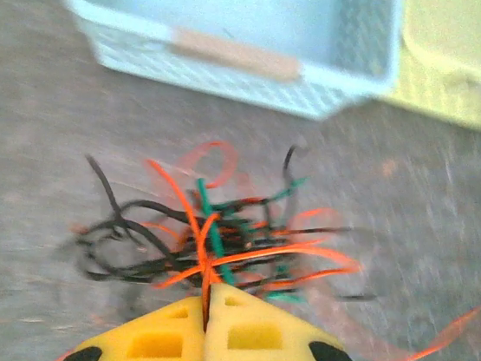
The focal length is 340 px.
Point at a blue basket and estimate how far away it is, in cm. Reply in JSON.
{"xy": [302, 42], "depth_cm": 30.4}
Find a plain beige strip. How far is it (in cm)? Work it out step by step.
Location: (211, 48)
Edges: (175, 39), (299, 72)
Apparent size = √((299 - 175)² + (72 - 39)²) = 128 px
True size ≈ 7.6 cm
Distance = focal length · true size / apparent size = 340 · 7.6 / 128 = 20.2 cm
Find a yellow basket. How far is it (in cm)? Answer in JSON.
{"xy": [440, 84], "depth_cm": 26.2}
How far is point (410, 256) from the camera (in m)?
0.287
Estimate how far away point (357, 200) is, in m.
0.289
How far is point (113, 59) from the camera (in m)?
0.254
